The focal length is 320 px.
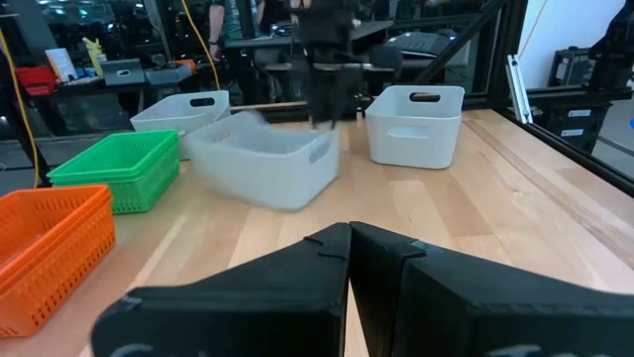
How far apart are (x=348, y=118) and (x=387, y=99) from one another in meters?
0.138

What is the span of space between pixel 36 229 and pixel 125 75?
1.505 meters

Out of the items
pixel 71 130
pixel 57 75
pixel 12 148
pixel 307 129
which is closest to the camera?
pixel 307 129

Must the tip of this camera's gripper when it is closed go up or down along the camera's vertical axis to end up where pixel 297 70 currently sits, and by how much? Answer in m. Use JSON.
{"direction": "up", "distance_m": 0.155}

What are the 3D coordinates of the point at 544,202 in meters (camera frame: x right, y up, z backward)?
(0.268, -0.027, -0.380)

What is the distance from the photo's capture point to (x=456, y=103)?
0.569 metres

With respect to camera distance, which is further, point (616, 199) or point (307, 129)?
point (307, 129)

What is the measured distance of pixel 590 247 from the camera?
12.18 inches

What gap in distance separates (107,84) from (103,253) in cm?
161.9

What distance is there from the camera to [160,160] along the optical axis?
1.529 ft

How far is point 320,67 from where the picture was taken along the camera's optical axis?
39.0 centimetres

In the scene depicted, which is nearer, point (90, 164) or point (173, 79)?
point (90, 164)

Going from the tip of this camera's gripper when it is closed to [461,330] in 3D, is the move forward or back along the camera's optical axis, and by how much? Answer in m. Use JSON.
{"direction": "back", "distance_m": 0.074}

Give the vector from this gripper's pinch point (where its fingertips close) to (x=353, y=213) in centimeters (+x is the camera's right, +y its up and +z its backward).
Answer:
(3.1, -2.2, -28.8)

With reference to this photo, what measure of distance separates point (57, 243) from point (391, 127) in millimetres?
414

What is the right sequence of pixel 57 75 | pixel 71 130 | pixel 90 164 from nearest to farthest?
pixel 90 164, pixel 57 75, pixel 71 130

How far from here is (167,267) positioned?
341 millimetres

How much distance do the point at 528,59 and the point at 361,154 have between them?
2079 mm

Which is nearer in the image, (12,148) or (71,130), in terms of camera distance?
(12,148)

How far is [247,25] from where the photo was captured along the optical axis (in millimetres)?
1091

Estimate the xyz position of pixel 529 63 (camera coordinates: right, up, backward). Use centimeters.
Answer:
(134.8, 74.8, -204.0)

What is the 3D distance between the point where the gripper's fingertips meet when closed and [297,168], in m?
0.277

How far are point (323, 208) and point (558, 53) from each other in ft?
7.602

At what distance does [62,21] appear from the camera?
94.77 inches

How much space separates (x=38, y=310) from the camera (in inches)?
11.01

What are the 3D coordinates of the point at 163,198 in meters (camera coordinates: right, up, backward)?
(-0.231, -0.027, -0.474)

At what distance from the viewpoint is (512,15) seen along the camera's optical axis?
0.613m
